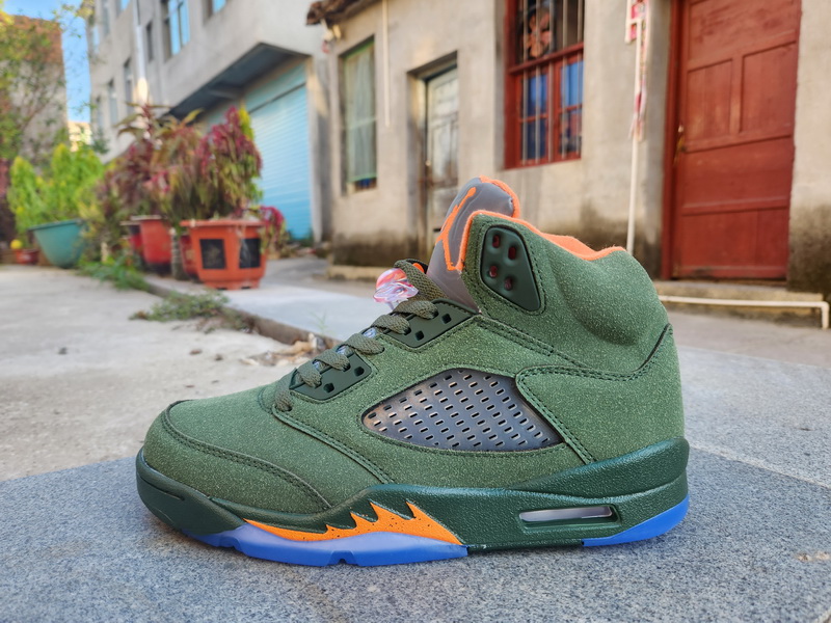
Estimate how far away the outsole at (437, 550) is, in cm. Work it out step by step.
Edge pixels: (205, 543), (682, 518)
Actual size ≈ 27.4 cm
Size in the image = √((682 − 205)² + (543 − 518)²) = 478 px
Focal length ≈ 550 px
Distance from the camera = focal length × actual size / size in the image = 550 × 27.4 / 478 = 31.5 cm
